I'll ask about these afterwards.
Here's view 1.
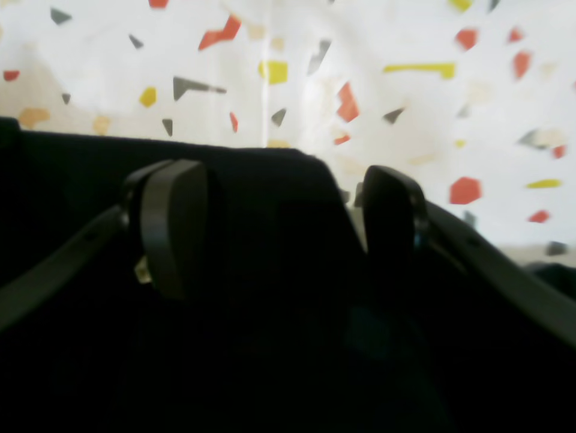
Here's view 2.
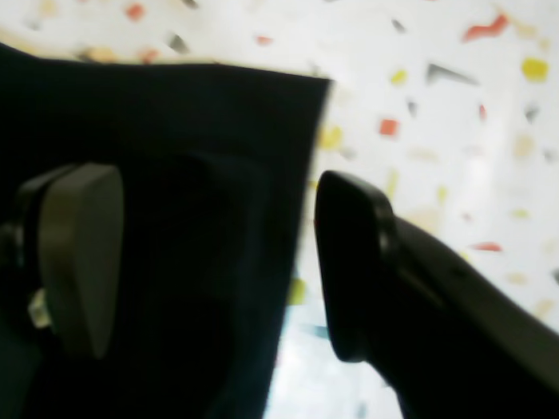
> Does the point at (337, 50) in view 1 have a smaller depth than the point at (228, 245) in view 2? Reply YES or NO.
YES
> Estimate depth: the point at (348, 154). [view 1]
approximately 5.7 in
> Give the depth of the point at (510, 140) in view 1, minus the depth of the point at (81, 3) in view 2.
-2.4 in
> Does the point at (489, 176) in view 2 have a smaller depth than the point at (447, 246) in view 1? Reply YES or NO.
NO
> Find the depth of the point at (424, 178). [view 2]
approximately 8.3 in
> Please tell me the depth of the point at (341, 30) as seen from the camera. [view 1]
approximately 5.4 in
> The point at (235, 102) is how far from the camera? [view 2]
approximately 8.0 in
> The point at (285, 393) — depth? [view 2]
approximately 7.8 in
